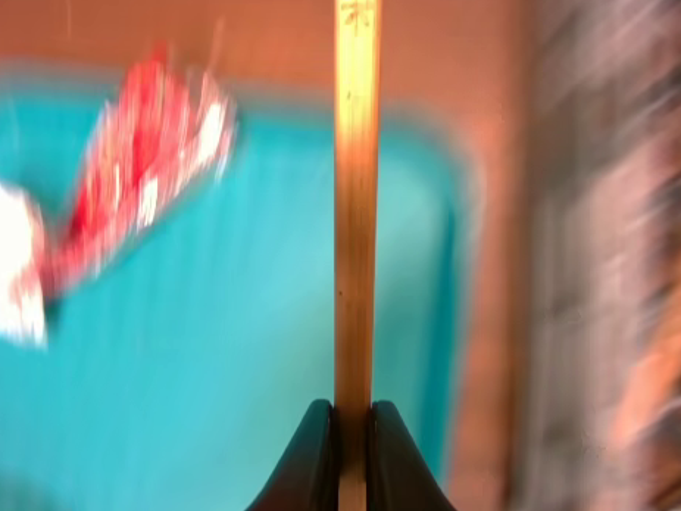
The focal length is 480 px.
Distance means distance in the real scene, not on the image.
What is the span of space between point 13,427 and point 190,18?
26.1 centimetres

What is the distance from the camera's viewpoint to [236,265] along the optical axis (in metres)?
0.27

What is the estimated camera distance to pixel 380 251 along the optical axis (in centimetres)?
25.7

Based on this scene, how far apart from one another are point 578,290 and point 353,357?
0.20 m

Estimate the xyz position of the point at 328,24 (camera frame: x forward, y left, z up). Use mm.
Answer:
(271, 7, 132)

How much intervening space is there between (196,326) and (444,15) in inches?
8.74

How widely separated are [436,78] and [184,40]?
0.15 m

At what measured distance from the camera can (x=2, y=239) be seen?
25.2 cm

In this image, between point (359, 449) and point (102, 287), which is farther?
point (102, 287)

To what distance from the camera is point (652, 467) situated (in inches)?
9.19

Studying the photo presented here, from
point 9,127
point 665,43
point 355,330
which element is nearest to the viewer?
point 355,330

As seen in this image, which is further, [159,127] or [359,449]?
[159,127]

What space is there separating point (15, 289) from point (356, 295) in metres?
0.24

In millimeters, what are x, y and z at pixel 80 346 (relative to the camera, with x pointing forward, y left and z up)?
(276, 150, -53)

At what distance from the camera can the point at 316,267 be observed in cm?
26.2

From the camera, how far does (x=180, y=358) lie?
269 mm

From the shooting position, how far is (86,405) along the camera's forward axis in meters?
0.27

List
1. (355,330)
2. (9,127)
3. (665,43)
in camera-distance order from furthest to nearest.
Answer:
(9,127) > (665,43) > (355,330)

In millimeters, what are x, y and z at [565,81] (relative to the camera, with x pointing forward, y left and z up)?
(250, -120, 92)

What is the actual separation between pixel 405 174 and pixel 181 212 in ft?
0.42

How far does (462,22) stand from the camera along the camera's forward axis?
262 mm

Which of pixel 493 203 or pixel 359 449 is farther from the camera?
pixel 493 203

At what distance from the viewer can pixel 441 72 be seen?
262 millimetres
